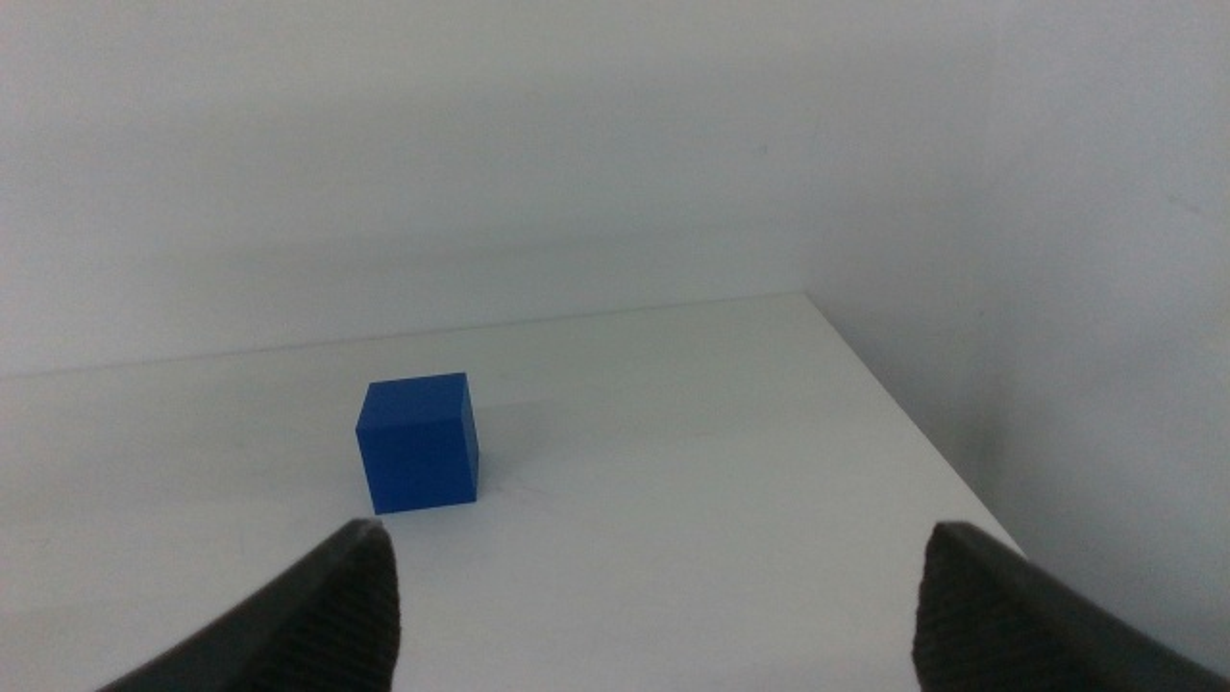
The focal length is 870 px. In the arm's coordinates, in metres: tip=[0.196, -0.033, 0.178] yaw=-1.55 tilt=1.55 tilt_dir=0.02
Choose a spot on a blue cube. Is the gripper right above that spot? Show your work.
Blue cube: at (418, 441)
Going straight down, the gripper lands: below the image
Gap right in the image ~ -0.114 m
Gap up in the image ~ 0.286 m
Image right, in the arm's axes = (cos(yaw), sin(yaw)) = (cos(-1.55), sin(-1.55)) = (0.021, -1.000)
Image up, in the arm's axes = (-sin(yaw), cos(yaw)) = (1.000, 0.021)
Move = gap right * image right + gap up * image up = -0.114 * (0.021, -1.000) + 0.286 * (1.000, 0.021) = (0.284, 0.120) m
Goal = tip + move = (0.196, -0.033) + (0.284, 0.120) = (0.480, 0.087) m
Length of the move = sqrt(0.284**2 + 0.120**2) = 0.308 m
Lined up (within 0.02 m)? 0.308 >= 0.02, so no
